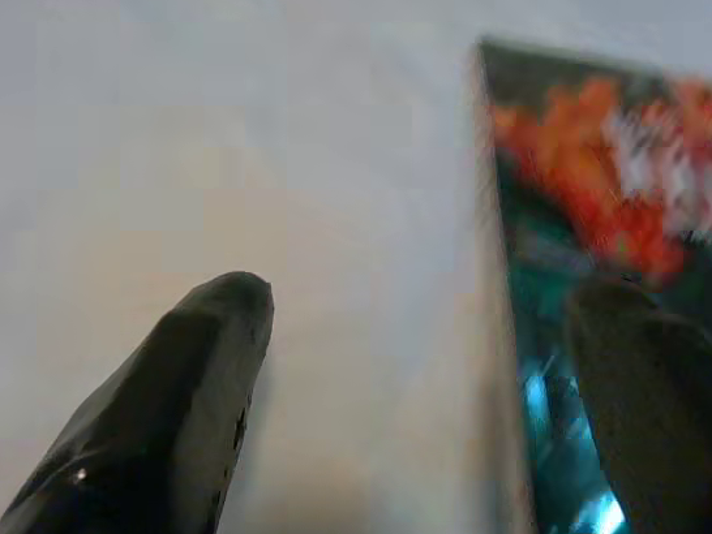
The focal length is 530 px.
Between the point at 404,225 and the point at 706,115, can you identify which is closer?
the point at 404,225

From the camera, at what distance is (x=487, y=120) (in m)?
0.196

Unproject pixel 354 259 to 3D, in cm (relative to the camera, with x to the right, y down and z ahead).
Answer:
(0.0, -0.2, 15.2)

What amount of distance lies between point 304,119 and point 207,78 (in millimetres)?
37

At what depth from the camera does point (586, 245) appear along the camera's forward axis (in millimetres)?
168

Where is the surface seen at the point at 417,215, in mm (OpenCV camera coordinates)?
(19, -16, 165)

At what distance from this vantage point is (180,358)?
0.069 metres

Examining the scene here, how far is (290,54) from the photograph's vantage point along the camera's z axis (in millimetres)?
199

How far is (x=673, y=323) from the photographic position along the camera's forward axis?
0.073m

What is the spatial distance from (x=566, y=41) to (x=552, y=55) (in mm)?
19

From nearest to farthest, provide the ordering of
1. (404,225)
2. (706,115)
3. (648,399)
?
1. (648,399)
2. (404,225)
3. (706,115)

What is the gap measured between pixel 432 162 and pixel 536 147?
42 millimetres

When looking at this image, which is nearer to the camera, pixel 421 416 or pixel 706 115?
pixel 421 416

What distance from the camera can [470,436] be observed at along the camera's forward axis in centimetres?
13.1

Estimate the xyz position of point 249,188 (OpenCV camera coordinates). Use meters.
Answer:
(-0.032, -0.023, 0.159)

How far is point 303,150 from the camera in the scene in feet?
0.564

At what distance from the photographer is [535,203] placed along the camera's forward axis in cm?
17.5

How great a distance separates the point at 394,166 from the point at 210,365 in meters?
0.119

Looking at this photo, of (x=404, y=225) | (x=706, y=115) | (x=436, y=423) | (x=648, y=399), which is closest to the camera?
(x=648, y=399)

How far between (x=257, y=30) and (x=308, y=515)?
17.2 centimetres

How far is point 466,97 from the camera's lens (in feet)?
0.660

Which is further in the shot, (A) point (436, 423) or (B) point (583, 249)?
(B) point (583, 249)

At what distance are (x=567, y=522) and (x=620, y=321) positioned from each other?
6.8 cm
